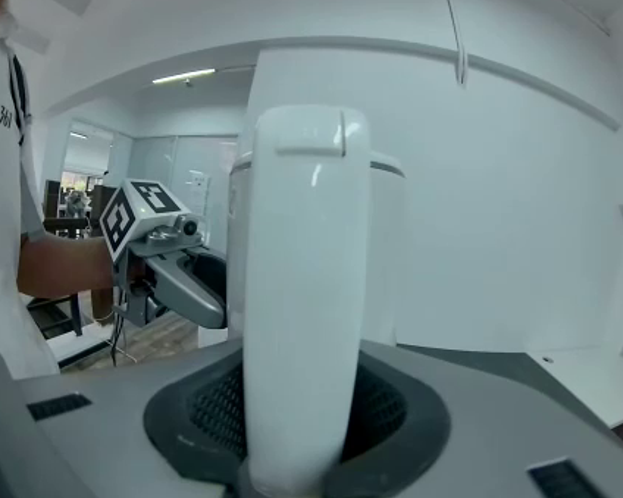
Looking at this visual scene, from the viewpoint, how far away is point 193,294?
179 mm

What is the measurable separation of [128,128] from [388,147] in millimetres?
4734

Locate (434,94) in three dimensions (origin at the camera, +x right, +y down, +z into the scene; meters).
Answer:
(0.568, -0.685, 0.790)

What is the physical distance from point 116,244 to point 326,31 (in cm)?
123.5

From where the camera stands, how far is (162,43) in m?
0.907

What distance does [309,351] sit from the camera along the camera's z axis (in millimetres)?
69

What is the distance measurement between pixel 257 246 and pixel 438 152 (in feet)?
3.404

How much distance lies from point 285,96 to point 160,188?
0.940 meters

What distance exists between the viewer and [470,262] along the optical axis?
86.7 cm

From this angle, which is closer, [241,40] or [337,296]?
[337,296]

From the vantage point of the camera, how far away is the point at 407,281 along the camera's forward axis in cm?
93.1

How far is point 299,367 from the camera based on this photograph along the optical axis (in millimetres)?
70

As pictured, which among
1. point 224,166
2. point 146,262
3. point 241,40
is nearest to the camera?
point 146,262

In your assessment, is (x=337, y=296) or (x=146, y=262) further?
(x=146, y=262)

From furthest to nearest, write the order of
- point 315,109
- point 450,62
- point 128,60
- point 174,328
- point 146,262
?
1. point 174,328
2. point 128,60
3. point 450,62
4. point 146,262
5. point 315,109

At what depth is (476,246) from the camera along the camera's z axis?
853 mm

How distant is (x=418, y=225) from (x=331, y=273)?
3.096ft

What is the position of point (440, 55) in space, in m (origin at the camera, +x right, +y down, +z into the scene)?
(0.635, -0.910, 0.742)

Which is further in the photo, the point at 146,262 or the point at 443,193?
the point at 443,193

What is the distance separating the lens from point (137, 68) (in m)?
0.982

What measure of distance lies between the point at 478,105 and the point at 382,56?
0.506m

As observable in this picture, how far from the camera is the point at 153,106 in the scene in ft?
9.803

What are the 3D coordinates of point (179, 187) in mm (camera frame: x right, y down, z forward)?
(-2191, -999, 3221)
